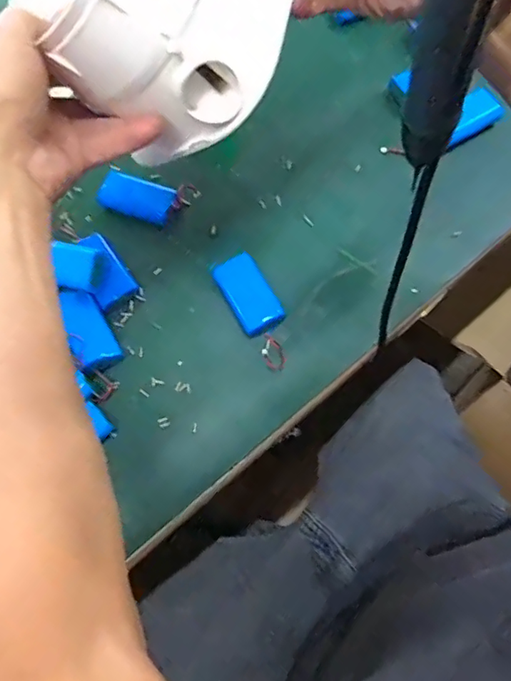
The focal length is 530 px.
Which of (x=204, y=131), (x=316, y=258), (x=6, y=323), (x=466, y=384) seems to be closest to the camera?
(x=6, y=323)

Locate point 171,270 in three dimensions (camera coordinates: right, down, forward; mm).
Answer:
(-76, -64, 481)

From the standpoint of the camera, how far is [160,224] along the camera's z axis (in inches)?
19.02

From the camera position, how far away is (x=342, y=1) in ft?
1.09

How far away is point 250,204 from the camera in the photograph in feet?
1.64

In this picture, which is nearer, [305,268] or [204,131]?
[204,131]

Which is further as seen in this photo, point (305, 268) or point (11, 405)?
point (305, 268)

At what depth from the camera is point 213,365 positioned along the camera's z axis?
1.485 ft

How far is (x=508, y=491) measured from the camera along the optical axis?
0.75 metres

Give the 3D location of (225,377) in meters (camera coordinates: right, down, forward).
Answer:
(-0.025, 0.031, 0.449)

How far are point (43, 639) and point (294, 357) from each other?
0.29 m

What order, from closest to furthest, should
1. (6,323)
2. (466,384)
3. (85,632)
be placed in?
(85,632) < (6,323) < (466,384)

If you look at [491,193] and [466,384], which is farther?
[466,384]

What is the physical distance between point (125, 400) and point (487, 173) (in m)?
0.39

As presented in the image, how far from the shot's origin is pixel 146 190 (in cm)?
48.5

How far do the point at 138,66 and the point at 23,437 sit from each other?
21.3cm

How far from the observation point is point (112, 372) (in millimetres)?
443

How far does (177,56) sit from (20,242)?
4.99 inches

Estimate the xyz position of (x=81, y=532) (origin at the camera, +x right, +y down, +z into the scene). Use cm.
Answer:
(-7.8, 8.5, 23.6)

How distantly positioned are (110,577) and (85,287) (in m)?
0.26

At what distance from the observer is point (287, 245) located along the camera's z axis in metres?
0.49

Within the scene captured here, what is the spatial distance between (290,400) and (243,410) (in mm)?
40

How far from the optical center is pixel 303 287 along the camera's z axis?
47.2 centimetres
